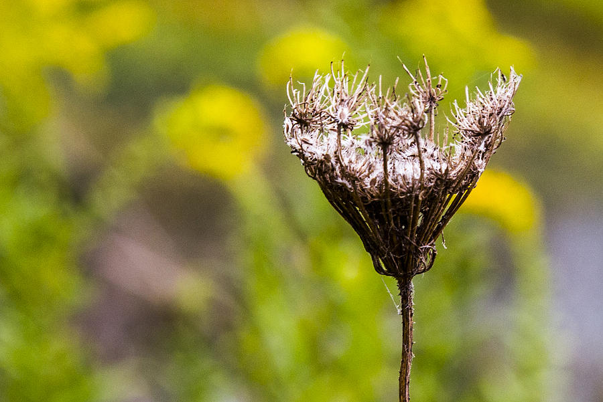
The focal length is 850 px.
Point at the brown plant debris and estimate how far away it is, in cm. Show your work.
Location: (394, 156)
Edges: (286, 134), (481, 172)
Size in pixels = sqrt((481 - 286)**2 + (172 - 134)**2) = 199 px
True size ~ 3.1 cm
Distance = focal length * true size / size in pixels = 850 * 3.1 / 199 = 13.2 cm
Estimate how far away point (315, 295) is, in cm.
28.7
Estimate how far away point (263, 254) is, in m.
0.270
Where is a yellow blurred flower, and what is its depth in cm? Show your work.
Location: (216, 130)
Edges: (160, 113), (266, 146)
Size in pixels = sqrt((266 - 160)**2 + (146 - 113)**2) = 111 px
True size ~ 3.8 cm
Distance = focal length * true size / size in pixels = 850 * 3.8 / 111 = 29.1 cm
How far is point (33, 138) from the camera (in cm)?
28.6
